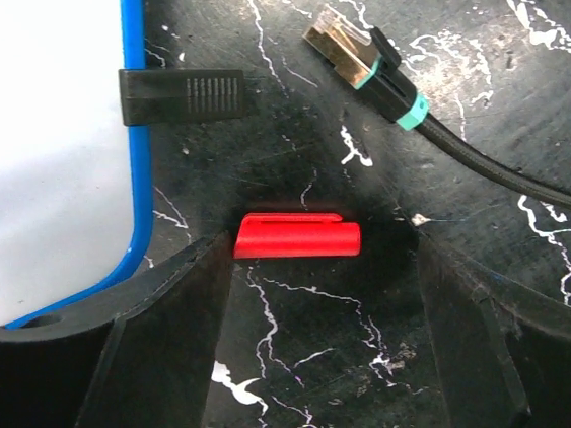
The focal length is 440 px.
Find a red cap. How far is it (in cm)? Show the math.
Position in the image: (276, 234)
Edge pixels: (238, 235), (360, 235)
Apparent size = 360 - 238 = 122 px
Physical size ≈ 3.9 cm
Depth = focal length · physical size / apparent size = 440 · 3.9 / 122 = 14.1 cm
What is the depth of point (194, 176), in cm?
14.5
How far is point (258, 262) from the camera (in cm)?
15.6
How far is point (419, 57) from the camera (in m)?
0.137
